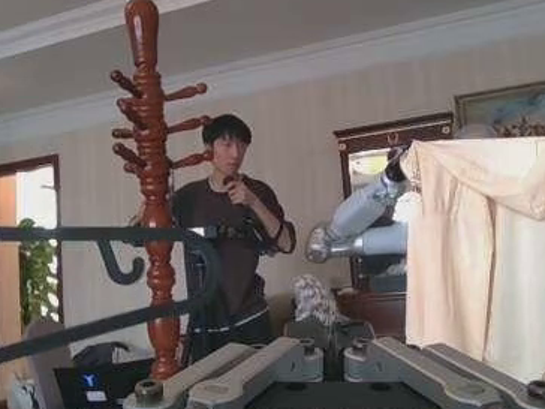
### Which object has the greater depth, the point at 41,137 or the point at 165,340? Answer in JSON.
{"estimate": "point at 41,137"}

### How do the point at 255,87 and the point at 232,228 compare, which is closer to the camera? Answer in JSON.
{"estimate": "point at 232,228"}

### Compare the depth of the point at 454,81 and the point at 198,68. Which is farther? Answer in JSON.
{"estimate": "point at 198,68"}

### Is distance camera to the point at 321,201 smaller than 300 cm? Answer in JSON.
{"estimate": false}

